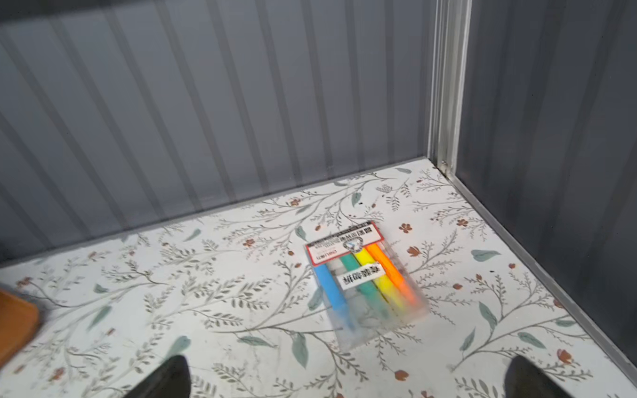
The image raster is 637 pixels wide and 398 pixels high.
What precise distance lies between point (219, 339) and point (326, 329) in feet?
0.367

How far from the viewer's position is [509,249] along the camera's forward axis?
0.361m

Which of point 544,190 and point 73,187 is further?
point 73,187

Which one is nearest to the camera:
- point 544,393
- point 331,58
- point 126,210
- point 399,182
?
point 544,393

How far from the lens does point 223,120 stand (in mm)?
472

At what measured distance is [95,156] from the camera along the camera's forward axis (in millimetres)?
473

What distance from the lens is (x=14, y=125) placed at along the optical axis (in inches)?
17.10

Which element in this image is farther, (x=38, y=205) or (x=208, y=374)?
(x=38, y=205)

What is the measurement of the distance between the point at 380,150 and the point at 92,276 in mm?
450

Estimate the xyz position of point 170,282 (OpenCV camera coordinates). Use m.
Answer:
(-0.181, 0.096, 0.416)

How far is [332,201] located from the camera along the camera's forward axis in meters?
0.484

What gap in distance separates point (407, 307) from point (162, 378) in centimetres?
26.3

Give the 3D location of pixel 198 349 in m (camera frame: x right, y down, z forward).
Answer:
(-0.119, 0.143, 0.339)

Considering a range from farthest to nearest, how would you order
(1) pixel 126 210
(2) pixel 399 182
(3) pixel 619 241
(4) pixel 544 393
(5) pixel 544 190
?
(1) pixel 126 210, (2) pixel 399 182, (5) pixel 544 190, (3) pixel 619 241, (4) pixel 544 393

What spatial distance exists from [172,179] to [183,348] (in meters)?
0.255

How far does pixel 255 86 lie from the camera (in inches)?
17.77

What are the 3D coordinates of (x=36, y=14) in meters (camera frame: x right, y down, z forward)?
(-0.306, -0.190, 0.373)

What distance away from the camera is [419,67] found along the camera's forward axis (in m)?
0.472

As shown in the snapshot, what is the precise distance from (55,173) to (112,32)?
211 millimetres

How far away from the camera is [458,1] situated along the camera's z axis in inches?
15.99

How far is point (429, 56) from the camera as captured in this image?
46.6cm

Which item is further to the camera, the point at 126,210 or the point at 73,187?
the point at 126,210

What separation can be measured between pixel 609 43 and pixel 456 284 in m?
0.249
